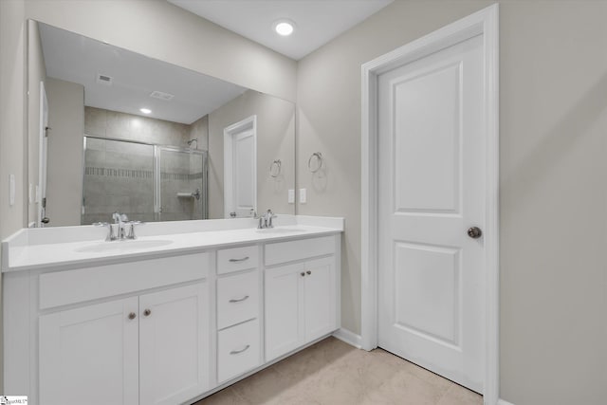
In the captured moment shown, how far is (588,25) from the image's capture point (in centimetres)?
123

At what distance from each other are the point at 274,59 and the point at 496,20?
1629 millimetres

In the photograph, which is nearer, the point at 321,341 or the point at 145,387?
the point at 145,387

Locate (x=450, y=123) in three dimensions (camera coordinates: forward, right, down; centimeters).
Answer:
(173, 87, -47)

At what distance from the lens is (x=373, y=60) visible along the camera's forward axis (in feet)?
6.72

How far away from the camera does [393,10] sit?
1935 mm

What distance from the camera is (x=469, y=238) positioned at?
166 cm

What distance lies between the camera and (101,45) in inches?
66.2

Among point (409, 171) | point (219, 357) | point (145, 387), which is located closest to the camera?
point (145, 387)

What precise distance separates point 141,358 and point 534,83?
2190 mm

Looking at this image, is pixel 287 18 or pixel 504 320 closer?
pixel 504 320

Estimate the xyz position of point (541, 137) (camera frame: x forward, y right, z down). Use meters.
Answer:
(1.34, 1.09, -0.30)

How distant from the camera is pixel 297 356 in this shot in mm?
2023

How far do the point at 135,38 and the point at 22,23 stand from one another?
53cm

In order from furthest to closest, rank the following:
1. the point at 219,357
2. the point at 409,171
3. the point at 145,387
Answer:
the point at 409,171 > the point at 219,357 > the point at 145,387

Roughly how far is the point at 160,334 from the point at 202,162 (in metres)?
1.21

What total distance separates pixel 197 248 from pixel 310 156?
1348 millimetres

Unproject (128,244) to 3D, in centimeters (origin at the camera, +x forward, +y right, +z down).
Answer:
(165, -99, 24)

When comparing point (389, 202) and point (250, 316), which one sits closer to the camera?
point (250, 316)

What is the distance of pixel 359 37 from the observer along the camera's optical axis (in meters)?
2.15

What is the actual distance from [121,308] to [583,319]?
1.97m

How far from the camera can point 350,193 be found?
7.19ft

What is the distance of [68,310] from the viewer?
1.13 m
